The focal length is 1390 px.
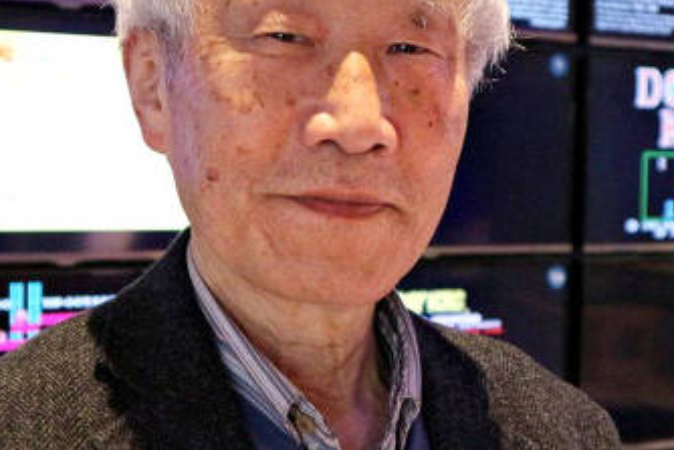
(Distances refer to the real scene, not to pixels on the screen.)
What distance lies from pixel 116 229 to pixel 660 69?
157 centimetres

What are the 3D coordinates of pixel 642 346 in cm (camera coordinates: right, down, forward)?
(81, 32, 367)

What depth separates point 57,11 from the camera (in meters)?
2.87

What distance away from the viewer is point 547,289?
138 inches

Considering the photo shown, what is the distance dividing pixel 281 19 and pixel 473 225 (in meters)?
2.22

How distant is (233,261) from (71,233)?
5.64 ft

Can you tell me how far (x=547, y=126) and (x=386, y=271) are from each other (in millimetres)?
2324

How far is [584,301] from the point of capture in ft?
11.7

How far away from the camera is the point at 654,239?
368 cm

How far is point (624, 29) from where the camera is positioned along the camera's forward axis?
360cm

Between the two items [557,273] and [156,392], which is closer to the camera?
[156,392]

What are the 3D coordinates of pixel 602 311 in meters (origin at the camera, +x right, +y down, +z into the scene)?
(0.69, 0.23, 3.59)

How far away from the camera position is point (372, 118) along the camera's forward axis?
1186mm

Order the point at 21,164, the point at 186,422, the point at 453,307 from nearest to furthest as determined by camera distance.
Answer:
the point at 186,422 < the point at 21,164 < the point at 453,307

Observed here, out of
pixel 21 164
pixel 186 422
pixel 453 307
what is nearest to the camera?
pixel 186 422

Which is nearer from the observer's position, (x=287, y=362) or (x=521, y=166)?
(x=287, y=362)

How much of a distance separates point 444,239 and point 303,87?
7.08 ft

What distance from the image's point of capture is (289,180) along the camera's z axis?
1.19m

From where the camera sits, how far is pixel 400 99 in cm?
123

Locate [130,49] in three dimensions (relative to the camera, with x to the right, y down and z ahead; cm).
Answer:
(-20, -17, 132)

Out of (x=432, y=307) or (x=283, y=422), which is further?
(x=432, y=307)

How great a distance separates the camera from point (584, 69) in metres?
3.54

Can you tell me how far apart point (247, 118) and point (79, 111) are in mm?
1769
